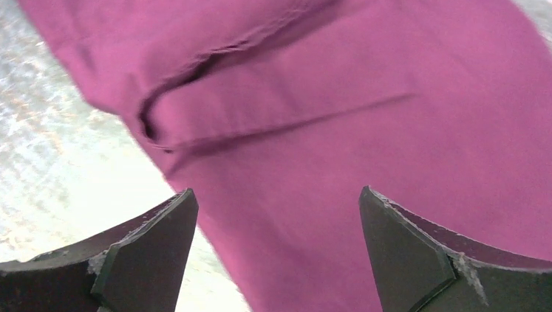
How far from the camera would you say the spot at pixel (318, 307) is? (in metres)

0.227

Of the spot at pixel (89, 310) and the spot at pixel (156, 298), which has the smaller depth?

spot at pixel (89, 310)

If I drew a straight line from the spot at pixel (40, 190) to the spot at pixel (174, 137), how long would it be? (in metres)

0.175

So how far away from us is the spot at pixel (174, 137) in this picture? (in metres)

0.219

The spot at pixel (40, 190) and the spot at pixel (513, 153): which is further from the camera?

spot at pixel (40, 190)

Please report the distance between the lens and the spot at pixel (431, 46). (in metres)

0.248

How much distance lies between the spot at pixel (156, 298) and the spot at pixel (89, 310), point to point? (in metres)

0.037

